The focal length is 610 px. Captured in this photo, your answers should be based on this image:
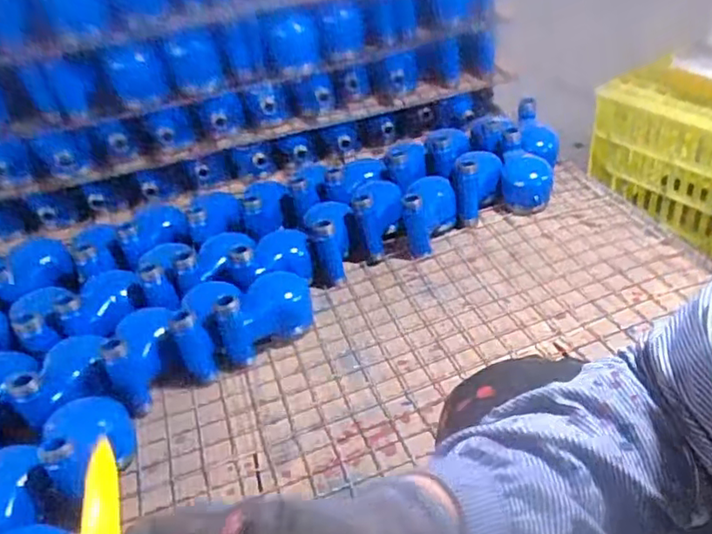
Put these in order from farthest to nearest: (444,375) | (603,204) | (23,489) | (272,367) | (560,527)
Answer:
(603,204) > (272,367) > (444,375) > (23,489) > (560,527)

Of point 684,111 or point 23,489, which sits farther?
point 684,111

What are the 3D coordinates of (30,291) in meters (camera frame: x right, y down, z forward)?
(-0.417, 0.041, 0.879)

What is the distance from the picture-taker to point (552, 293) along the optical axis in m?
0.81

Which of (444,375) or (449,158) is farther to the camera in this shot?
(449,158)

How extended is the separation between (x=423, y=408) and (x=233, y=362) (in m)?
0.27

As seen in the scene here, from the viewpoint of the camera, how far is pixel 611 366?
1.057ft

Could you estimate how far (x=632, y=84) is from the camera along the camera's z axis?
101.9 cm

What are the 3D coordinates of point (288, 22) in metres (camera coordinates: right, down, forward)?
(-0.090, -0.361, 1.011)

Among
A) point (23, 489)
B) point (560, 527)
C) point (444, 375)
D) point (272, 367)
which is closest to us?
point (560, 527)

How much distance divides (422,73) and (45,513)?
2.888 ft

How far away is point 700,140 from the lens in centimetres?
97.4

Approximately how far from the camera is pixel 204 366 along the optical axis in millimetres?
792

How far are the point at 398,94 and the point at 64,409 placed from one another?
745 millimetres

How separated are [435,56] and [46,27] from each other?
57.6 cm

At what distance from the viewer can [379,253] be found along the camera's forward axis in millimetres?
940

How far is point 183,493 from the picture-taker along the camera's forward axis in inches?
25.92

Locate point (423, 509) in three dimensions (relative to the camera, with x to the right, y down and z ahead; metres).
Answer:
(0.028, 0.100, 0.238)

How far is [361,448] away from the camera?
0.66 m

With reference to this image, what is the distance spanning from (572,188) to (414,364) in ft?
1.49

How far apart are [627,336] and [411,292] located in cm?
30.9

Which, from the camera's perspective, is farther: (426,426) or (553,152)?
(553,152)

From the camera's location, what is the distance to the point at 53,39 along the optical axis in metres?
0.95
